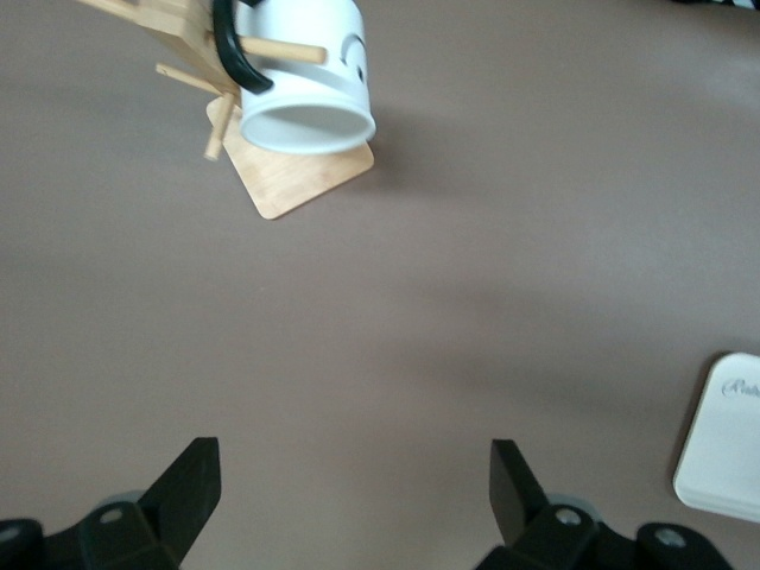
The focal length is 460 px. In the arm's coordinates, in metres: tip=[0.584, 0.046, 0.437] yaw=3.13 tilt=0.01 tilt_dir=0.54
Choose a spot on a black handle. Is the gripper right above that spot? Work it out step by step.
Black handle: at (239, 68)
Where the gripper would land: (380, 305)
Gap right in the image ≈ -0.070 m
Gap up in the image ≈ 0.178 m
Image right, in the arm's axes = (cos(yaw), sin(yaw)) = (cos(3.13), sin(3.13)) = (-1.000, 0.012)
Image up, in the arm's axes = (-sin(yaw), cos(yaw)) = (-0.012, -1.000)
Move = gap right * image right + gap up * image up = -0.070 * (-1.000, 0.012) + 0.178 * (-0.012, -1.000) = (0.068, -0.179) m
New position = tip + move = (0.584, 0.046) + (0.068, -0.179) = (0.652, -0.133) m
Length of the move = sqrt(0.068^2 + (-0.179)^2) = 0.191 m
Lined up (within 0.02 m)? 0.191 >= 0.02, so no
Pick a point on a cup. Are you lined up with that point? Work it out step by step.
Cup: at (302, 107)
Where the gripper would land: (380, 305)
Gap right in the image ≈ -0.042 m
Gap up in the image ≈ 0.168 m
Image right, in the arm's axes = (cos(yaw), sin(yaw)) = (cos(3.13), sin(3.13)) = (-1.000, 0.012)
Image up, in the arm's axes = (-sin(yaw), cos(yaw)) = (-0.012, -1.000)
Move = gap right * image right + gap up * image up = -0.042 * (-1.000, 0.012) + 0.168 * (-0.012, -1.000) = (0.040, -0.169) m
New position = tip + move = (0.584, 0.046) + (0.040, -0.169) = (0.624, -0.123) m
Length of the move = sqrt(0.040^2 + (-0.169)^2) = 0.174 m
Lined up (within 0.02 m)? 0.174 >= 0.02, so no
